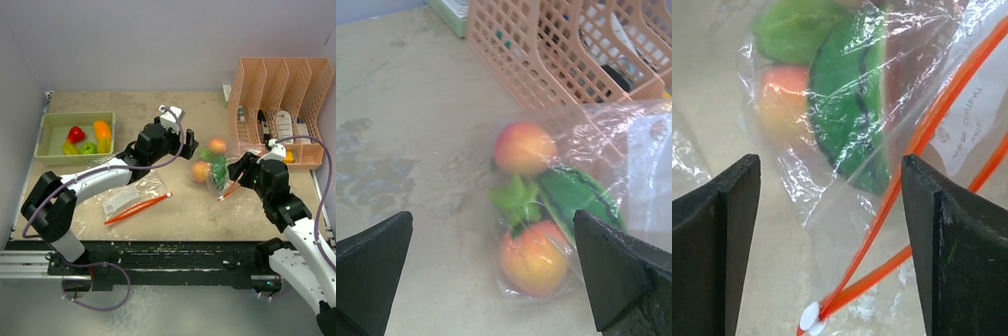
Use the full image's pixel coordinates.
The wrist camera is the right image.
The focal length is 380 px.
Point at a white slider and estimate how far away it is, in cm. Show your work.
Location: (811, 320)
Endpoints: (803, 313), (826, 324)
Span in pixels = sqrt((826 - 803)**2 + (324 - 313)**2) = 25 px
Physical span ~ 1.3 cm
Distance from the camera = focal length * physical span / span in pixels = 380 * 1.3 / 25 = 19.8 cm
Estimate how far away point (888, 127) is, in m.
0.242
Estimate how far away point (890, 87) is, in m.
0.240
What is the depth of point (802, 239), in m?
0.342
